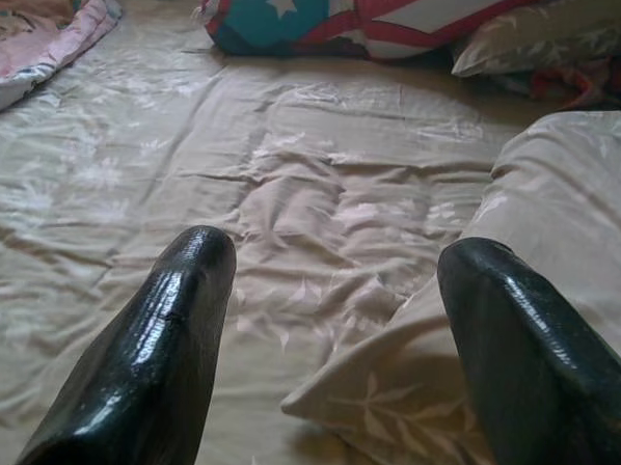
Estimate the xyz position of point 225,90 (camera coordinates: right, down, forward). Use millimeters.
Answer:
(-187, -311, 918)

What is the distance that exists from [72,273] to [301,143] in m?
0.440

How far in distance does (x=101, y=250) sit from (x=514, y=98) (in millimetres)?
892

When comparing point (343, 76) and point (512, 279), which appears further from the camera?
point (343, 76)

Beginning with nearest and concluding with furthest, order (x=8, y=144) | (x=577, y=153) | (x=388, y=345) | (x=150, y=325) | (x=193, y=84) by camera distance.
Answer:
(x=150, y=325) < (x=388, y=345) < (x=577, y=153) < (x=8, y=144) < (x=193, y=84)

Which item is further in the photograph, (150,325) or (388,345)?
(388,345)

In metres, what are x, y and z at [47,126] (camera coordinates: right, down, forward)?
(-0.498, -0.201, 0.782)

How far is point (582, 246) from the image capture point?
0.442 meters

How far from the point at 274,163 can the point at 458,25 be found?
523 mm

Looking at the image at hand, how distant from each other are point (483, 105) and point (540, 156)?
35.4cm

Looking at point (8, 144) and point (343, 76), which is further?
point (343, 76)

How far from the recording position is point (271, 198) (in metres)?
0.657

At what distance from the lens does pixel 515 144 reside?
67.9 cm

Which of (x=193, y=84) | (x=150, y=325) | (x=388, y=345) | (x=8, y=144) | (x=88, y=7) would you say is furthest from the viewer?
(x=88, y=7)

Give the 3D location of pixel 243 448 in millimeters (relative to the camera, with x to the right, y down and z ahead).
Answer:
(-61, 196, 377)

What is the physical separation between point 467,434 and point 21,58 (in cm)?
110.6

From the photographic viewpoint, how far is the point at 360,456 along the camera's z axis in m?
0.378

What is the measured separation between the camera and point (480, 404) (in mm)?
85

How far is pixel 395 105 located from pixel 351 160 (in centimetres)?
23.3

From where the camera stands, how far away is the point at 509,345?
0.072 meters

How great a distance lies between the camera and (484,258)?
3.45 inches

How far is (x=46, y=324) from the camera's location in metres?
0.465

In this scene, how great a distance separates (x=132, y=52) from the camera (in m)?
1.045
